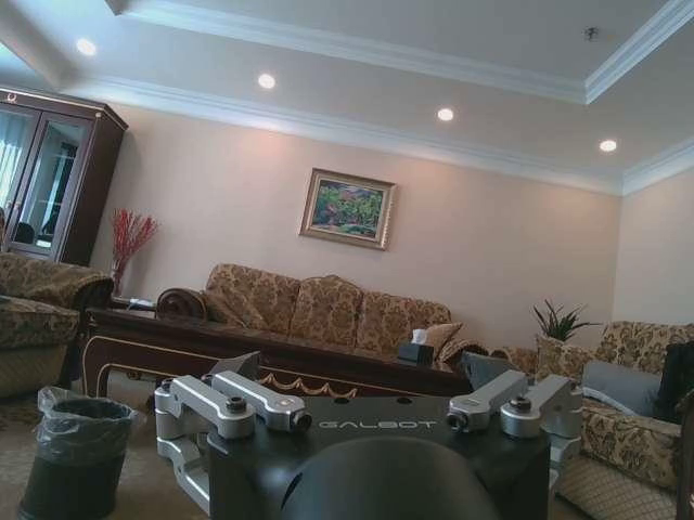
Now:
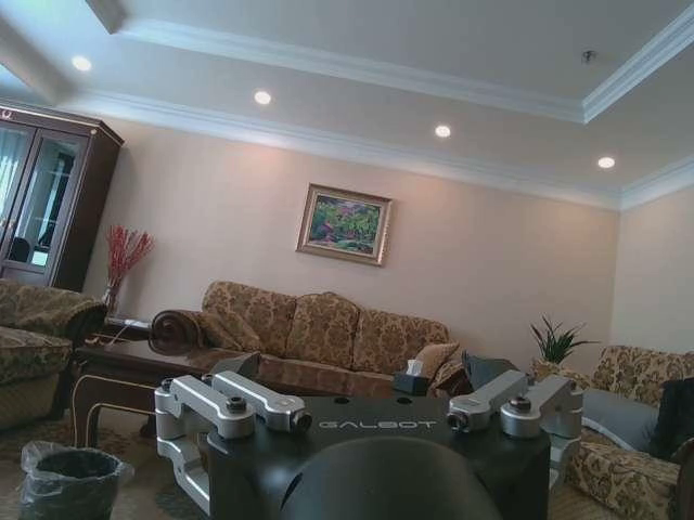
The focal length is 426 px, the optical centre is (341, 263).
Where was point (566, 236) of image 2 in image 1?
[568, 221]
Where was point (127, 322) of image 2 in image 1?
[132, 300]
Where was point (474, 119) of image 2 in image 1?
[477, 101]
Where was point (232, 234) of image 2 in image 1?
[236, 218]
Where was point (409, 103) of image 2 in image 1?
[412, 85]
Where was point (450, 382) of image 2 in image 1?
[454, 358]
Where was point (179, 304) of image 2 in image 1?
[184, 284]
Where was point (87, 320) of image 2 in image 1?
[94, 293]
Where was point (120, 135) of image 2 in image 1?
[124, 120]
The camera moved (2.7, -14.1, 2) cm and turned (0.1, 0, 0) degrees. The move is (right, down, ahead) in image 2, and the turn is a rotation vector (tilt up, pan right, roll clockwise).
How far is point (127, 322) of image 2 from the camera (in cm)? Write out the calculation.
Same point in image 1: (132, 300)
Lens distortion: small
Corrected for the turn = (132, 300) rotated by (-0.1, 0, 0) degrees = (132, 301)
Parallax in y = 301 − 322 = -21 px
Pixels from centre = 301 − 263 = 38 px
Depth = (focal length × move down − pixels from centre × move ahead) / parallax = (426 × (-14.1) − 38 × 2) / (-21) = (-6006.6 − 76) / (-21) = -6082.6 / (-21) = 289.6 cm
